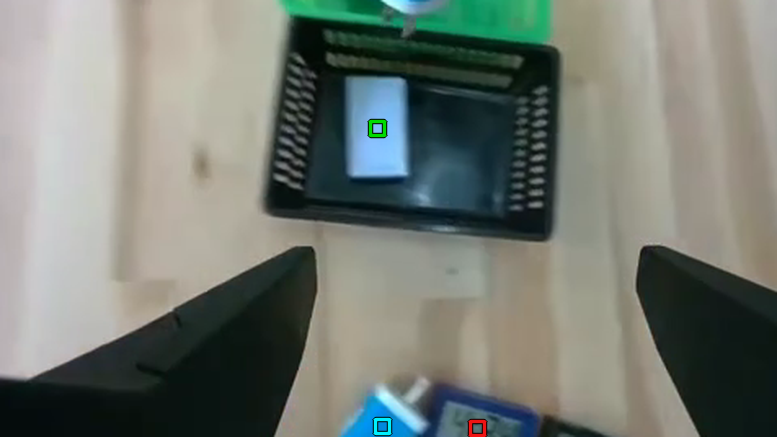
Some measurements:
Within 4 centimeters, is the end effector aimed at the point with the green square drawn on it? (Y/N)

N

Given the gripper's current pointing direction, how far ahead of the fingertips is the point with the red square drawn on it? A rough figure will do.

14 centimeters

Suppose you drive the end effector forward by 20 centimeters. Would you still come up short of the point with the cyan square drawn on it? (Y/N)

N

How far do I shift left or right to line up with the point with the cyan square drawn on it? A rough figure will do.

4 centimeters to the left

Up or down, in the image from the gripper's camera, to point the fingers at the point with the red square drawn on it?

down

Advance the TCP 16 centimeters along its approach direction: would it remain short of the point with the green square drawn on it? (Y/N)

Y

